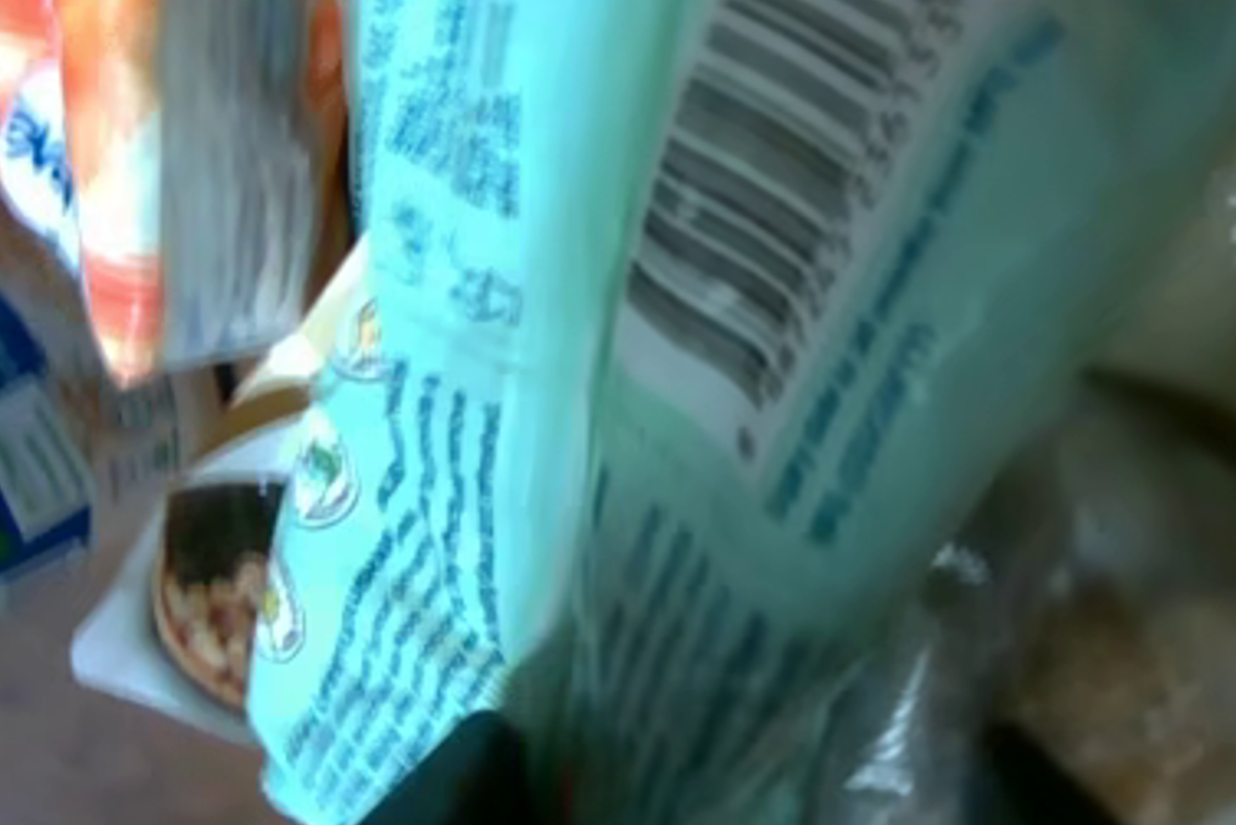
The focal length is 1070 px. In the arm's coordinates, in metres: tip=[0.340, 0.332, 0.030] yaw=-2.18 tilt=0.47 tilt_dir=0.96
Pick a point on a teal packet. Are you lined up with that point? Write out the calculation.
Teal packet: pixel (714, 225)
Where the gripper would land: (770, 775)
Gap right in the image ~ -0.002 m
Gap up in the image ~ 0.051 m
Image right, in the arm's axes = (cos(yaw), sin(yaw)) = (cos(-2.18), sin(-2.18)) = (-0.572, -0.820)
Image up, in the arm's axes = (-sin(yaw), cos(yaw)) = (0.820, -0.572)
Move = gap right * image right + gap up * image up = -0.002 * (-0.572, -0.820) + 0.051 * (0.820, -0.572) = (0.043, -0.028) m
New position = tip + move = (0.340, 0.332) + (0.043, -0.028) = (0.383, 0.304) m
Length of the move = sqrt(0.043**2 + (-0.028)**2) = 0.051 m
Lined up (within 0.02 m)? 0.051 >= 0.02, so no
